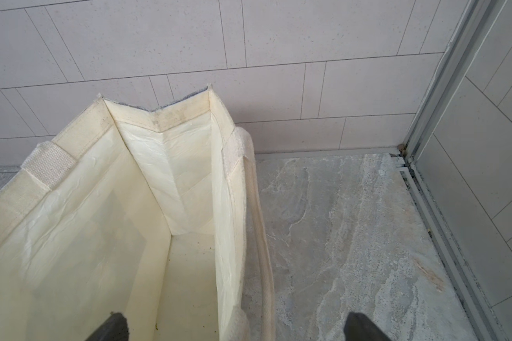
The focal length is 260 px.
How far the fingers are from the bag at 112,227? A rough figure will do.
0.31m
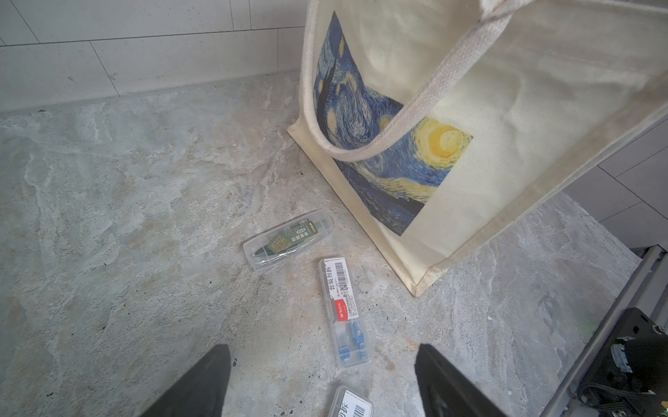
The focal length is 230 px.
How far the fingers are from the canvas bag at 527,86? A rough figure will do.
0.19m
